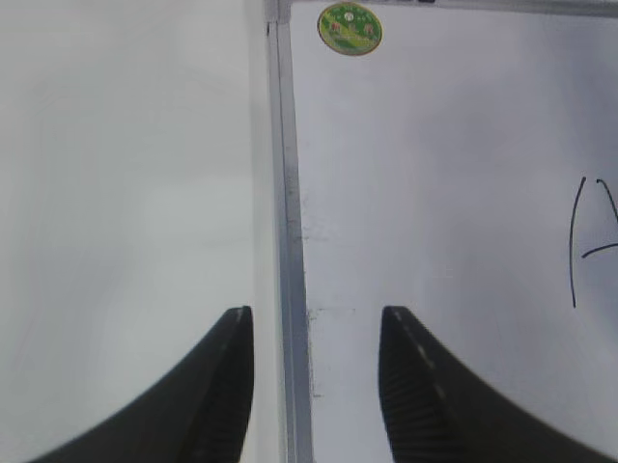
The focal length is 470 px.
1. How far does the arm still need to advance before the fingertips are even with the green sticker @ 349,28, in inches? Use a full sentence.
The green sticker @ 349,28 lies ahead of the gripper tips, along the gripper axis, by 12.6 in.
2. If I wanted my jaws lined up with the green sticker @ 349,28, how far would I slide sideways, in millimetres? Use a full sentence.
To line the gripper up with the green sticker @ 349,28, it needs to move 28 mm to the right.
